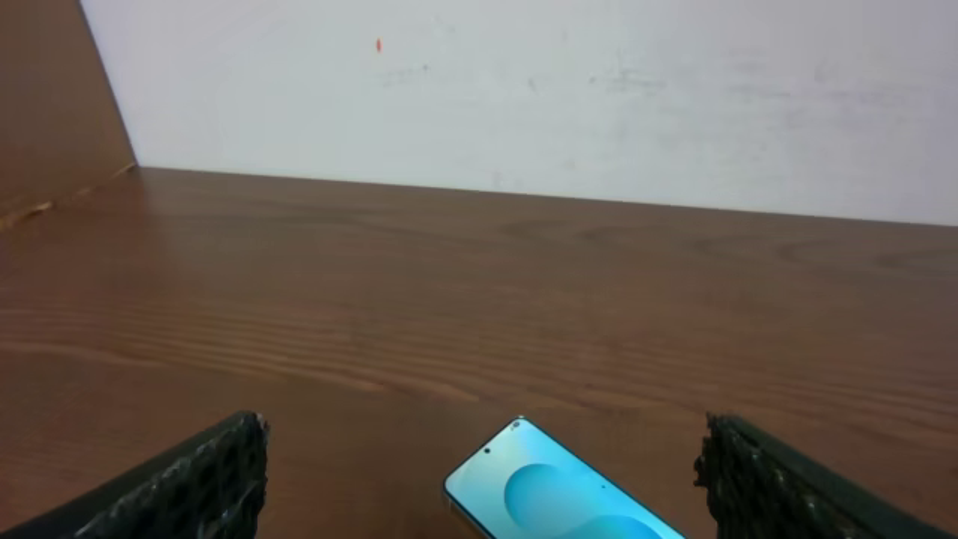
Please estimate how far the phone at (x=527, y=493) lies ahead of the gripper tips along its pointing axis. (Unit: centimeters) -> 10.8
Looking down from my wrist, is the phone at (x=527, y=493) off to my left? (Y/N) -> N
